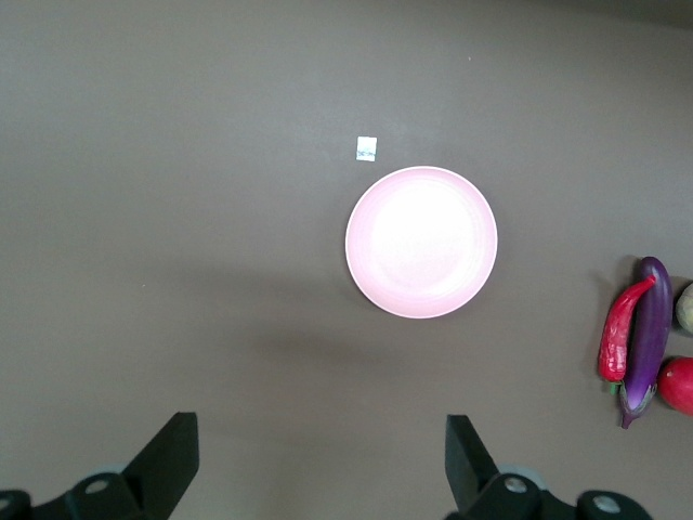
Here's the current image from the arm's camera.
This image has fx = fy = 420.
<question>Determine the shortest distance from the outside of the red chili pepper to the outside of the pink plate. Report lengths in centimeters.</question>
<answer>18.4</answer>
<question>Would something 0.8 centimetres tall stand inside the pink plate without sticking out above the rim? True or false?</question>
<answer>true</answer>
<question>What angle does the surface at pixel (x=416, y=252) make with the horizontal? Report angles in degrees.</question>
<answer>1</answer>
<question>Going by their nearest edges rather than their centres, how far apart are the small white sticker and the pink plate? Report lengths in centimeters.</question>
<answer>2.7</answer>
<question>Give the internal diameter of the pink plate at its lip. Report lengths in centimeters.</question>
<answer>18.2</answer>
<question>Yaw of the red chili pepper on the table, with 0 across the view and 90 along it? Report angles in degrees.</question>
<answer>79</answer>
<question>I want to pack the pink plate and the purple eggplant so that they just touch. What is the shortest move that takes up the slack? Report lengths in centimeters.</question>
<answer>20.1</answer>
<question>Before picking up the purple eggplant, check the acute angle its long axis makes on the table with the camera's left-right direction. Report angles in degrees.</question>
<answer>88</answer>
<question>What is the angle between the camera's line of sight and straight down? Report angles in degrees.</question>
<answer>8</answer>
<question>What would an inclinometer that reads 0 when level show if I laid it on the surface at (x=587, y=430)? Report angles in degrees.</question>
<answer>0</answer>
